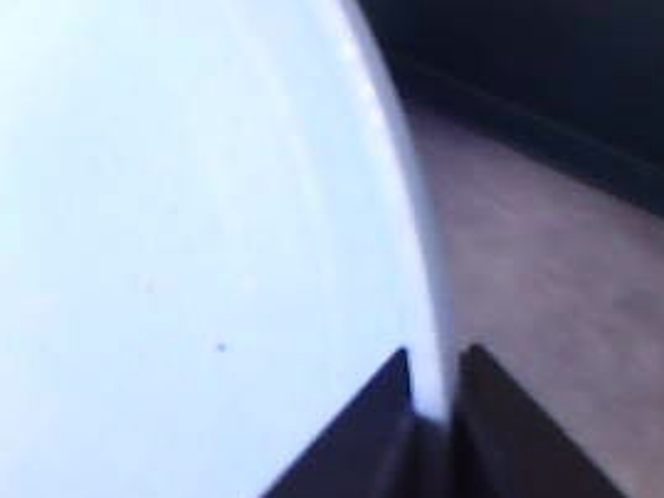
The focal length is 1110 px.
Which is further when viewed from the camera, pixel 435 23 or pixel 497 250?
pixel 435 23

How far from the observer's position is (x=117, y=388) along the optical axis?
161 mm

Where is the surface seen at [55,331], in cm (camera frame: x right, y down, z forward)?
(-3.9, 1.1, 16.7)

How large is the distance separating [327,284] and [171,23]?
0.040 meters

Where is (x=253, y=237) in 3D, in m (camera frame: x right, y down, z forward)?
(-0.010, -0.001, 0.143)

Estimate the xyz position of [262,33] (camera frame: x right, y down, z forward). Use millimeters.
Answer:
(-9, -26, 134)

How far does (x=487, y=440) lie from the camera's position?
0.099 meters

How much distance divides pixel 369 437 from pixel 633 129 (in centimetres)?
23.4

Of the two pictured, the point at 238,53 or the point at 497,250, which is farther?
the point at 497,250

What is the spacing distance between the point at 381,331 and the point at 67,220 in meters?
0.054

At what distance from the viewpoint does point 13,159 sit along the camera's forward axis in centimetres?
16.6

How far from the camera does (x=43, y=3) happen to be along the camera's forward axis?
0.513 ft

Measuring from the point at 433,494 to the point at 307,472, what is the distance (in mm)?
16

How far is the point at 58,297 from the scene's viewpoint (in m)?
0.165

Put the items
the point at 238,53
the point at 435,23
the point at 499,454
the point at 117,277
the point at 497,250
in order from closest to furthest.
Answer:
the point at 499,454 < the point at 238,53 < the point at 117,277 < the point at 497,250 < the point at 435,23

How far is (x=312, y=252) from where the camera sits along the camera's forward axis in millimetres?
138

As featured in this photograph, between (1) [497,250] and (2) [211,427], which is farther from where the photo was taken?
(1) [497,250]

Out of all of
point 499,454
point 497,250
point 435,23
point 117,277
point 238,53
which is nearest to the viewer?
point 499,454

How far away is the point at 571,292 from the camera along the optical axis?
0.313 meters

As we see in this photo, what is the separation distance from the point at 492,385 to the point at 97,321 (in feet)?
0.232

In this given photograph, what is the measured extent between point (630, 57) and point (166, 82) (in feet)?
0.677

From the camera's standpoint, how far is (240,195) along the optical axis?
143 millimetres

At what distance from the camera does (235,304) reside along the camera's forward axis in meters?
0.147
